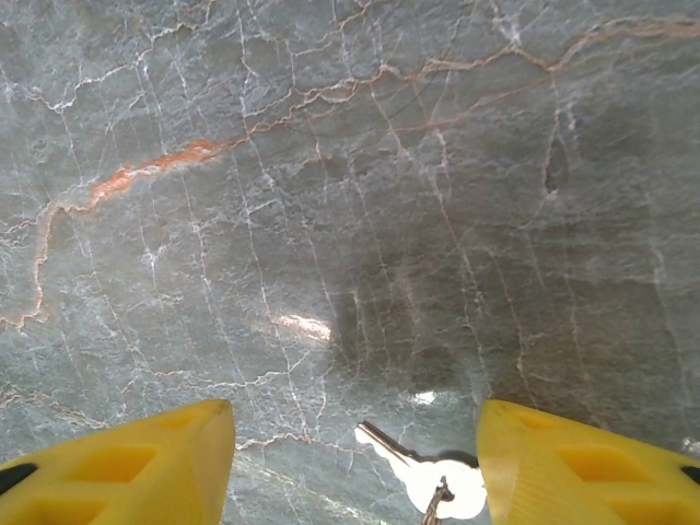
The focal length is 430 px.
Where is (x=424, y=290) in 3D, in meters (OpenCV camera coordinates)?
(0.016, 0.007, 0.097)

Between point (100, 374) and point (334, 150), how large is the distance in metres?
0.120

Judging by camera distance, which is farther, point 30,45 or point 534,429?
point 30,45

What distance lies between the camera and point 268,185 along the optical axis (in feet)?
0.354

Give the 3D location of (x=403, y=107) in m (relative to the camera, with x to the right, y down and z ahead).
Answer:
(0.010, -0.032, 0.091)

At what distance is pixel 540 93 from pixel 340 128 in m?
0.042

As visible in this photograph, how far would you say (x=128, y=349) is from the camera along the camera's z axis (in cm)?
14.2

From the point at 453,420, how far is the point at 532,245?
1.76 inches

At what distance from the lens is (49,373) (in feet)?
0.536

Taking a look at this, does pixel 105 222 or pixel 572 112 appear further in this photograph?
pixel 105 222

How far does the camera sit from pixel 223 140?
0.111 m

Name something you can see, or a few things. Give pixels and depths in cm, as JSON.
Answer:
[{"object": "silver key", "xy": [432, 474], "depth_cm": 10.5}]

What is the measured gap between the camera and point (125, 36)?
0.387 feet

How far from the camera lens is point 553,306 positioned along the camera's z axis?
3.40 inches

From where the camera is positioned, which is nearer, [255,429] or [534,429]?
[534,429]

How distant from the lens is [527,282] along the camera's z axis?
8.7cm

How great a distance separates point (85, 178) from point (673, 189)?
0.507 ft

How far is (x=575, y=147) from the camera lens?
3.13 inches
